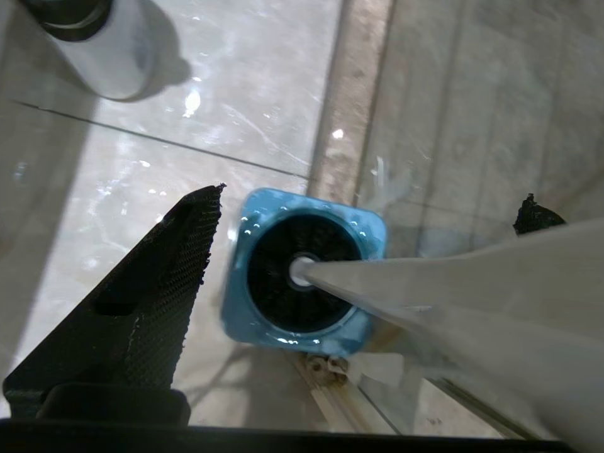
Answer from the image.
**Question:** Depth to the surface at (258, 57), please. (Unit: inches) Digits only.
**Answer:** 17.1

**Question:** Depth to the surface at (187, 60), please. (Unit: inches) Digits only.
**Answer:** 16.6

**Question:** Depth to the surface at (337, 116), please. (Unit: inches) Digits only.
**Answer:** 15.7

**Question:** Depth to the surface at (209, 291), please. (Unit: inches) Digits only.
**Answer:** 16.9

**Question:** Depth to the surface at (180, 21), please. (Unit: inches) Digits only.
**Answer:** 16.5

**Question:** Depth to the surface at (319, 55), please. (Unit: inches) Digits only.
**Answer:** 17.6

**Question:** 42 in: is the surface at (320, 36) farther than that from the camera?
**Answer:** no

